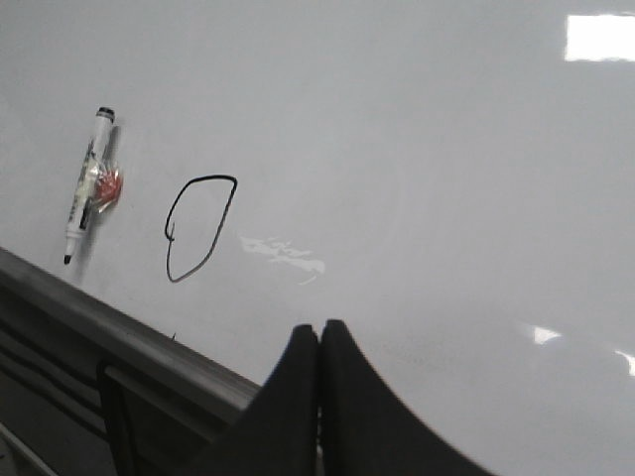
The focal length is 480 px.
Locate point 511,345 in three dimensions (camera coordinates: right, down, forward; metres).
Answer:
(0.100, 0.062, 0.259)

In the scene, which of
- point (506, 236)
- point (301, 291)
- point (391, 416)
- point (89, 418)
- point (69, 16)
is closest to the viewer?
point (391, 416)

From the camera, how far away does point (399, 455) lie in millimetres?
64

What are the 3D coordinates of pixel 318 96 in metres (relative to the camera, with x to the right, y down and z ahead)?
(-0.002, -0.095, 0.353)

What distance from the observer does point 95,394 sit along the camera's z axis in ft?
1.788

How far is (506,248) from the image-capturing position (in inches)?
10.61

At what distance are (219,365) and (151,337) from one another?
0.224ft

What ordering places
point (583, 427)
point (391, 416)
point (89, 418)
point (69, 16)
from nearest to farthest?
point (391, 416) < point (583, 427) < point (69, 16) < point (89, 418)

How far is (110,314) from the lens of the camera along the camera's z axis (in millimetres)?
401

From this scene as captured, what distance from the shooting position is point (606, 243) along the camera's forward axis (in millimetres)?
248

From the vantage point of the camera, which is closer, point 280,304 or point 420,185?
point 420,185

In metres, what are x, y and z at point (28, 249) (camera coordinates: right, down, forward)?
(-0.284, 0.021, 0.476)

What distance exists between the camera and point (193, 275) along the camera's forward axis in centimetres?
37.1

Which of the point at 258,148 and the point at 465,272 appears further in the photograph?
the point at 258,148

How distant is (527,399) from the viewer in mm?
250

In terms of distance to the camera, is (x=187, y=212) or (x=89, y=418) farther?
(x=89, y=418)

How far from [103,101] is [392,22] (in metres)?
0.292

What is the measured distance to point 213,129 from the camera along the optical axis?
39.5 centimetres

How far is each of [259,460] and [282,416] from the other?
0.012m

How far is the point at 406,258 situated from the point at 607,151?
12.1 cm

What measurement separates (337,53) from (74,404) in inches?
20.27

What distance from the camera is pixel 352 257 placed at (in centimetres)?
31.3

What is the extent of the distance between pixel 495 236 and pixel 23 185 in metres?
0.467
